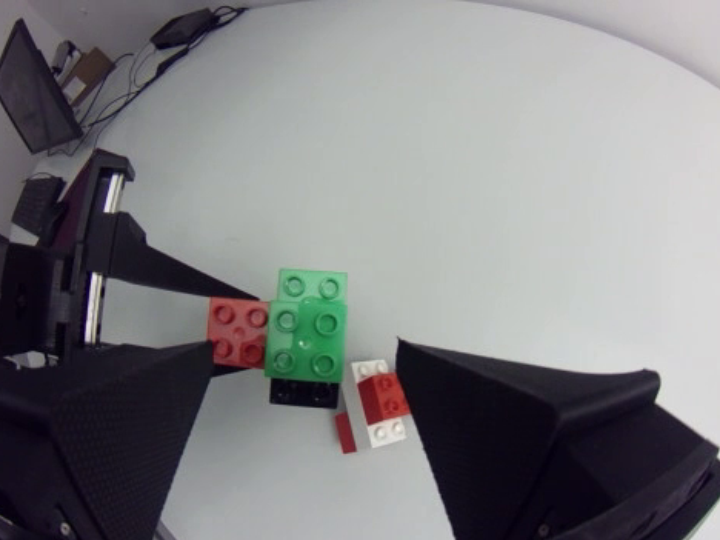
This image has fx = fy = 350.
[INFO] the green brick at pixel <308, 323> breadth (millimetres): 30
